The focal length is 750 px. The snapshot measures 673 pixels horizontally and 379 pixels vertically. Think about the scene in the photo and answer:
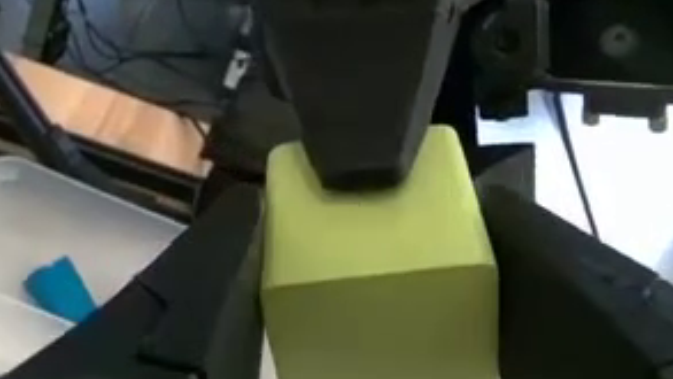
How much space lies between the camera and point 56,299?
54.9cm

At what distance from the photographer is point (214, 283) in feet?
0.253

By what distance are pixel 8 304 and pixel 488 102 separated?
0.406m

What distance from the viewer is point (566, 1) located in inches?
7.31

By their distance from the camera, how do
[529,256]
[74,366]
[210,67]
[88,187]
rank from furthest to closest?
[210,67]
[88,187]
[529,256]
[74,366]

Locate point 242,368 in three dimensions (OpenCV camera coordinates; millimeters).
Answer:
(-10, 19, 82)

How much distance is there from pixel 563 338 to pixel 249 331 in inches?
1.33

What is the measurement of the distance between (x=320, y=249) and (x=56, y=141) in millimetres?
567

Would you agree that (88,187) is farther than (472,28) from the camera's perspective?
Yes

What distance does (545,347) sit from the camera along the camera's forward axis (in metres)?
0.086

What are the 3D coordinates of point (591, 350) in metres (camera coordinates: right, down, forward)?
(0.025, 0.015, 0.075)

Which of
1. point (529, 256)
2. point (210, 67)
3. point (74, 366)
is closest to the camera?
point (74, 366)

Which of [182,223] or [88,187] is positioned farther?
[182,223]

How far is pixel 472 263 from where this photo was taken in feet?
0.295

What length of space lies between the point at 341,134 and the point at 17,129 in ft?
1.863

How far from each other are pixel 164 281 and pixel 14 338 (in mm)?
491

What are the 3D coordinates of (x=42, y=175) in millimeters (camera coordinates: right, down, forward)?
(-229, -11, 577)

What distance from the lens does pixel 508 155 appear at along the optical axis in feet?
0.555

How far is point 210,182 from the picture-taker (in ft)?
2.198

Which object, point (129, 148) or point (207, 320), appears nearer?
point (207, 320)

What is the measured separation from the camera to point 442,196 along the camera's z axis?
3.91 inches

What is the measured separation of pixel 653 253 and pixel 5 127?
8.893ft

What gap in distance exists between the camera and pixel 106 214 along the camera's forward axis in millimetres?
598
